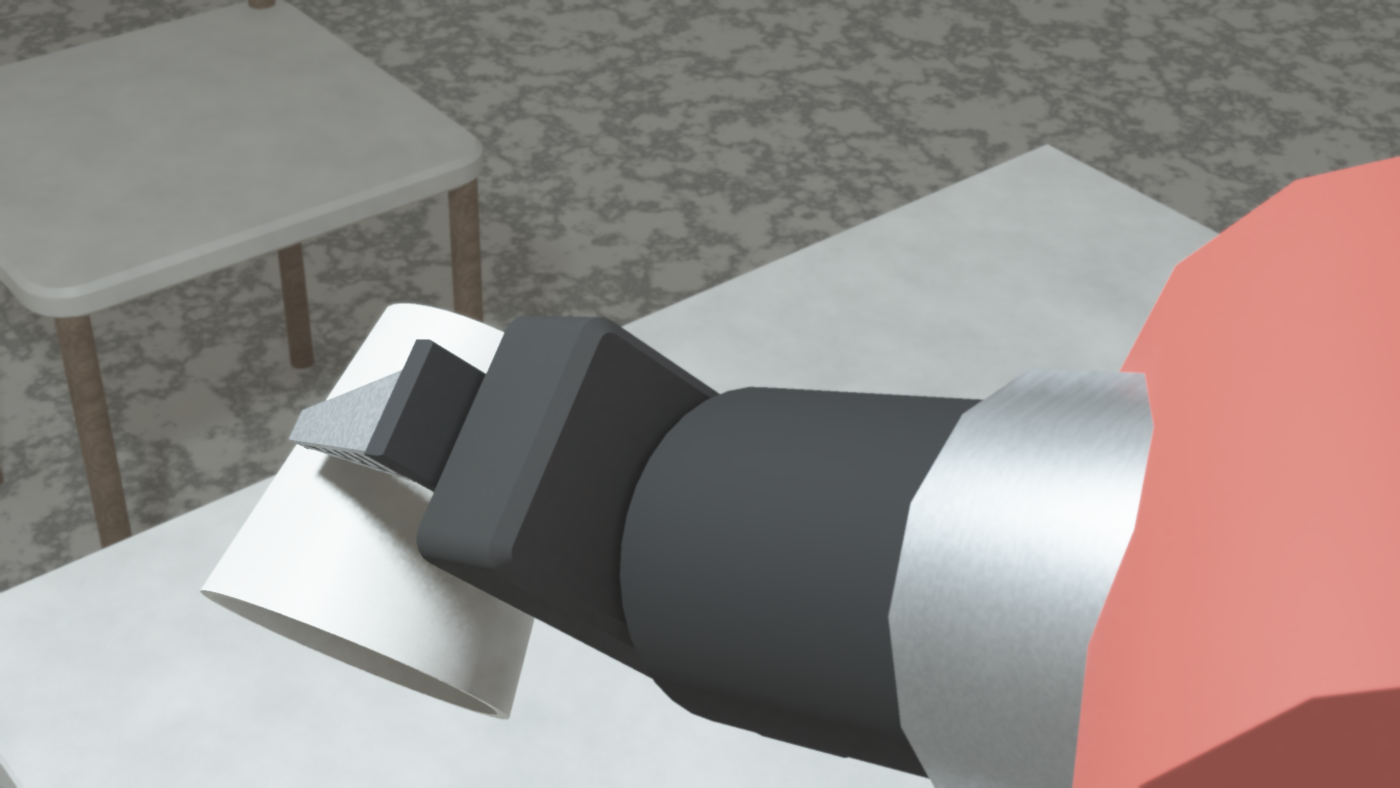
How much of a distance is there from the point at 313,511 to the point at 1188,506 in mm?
230

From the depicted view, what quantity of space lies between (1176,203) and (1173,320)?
2.401m

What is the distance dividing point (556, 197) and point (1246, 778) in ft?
7.794

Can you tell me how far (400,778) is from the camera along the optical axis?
81.0 cm

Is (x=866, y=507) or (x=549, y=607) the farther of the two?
(x=549, y=607)

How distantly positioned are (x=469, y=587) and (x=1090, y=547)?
0.190 m

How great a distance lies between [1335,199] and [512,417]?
147mm

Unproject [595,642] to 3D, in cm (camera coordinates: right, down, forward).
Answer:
(-2.0, 4.8, 35.6)

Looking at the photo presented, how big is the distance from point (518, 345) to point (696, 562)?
5.7 centimetres

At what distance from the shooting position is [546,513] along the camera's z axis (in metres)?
0.325

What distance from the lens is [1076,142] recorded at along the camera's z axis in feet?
8.909

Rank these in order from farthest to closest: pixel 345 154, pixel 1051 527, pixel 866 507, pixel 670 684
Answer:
pixel 345 154 > pixel 670 684 > pixel 866 507 > pixel 1051 527

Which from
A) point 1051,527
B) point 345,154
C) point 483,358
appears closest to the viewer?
point 1051,527

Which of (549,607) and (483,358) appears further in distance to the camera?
(483,358)

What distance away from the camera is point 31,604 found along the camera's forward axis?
0.889m

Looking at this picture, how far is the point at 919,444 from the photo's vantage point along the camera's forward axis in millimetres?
294

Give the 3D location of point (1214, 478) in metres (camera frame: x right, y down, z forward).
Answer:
(0.064, 0.011, 0.230)

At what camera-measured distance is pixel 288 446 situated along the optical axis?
207.6 cm

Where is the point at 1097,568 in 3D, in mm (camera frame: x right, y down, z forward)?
(53, 23, 249)

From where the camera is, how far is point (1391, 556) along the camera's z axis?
7.80 inches

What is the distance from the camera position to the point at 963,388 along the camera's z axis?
1.059 metres

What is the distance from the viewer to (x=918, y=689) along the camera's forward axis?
27.2 centimetres
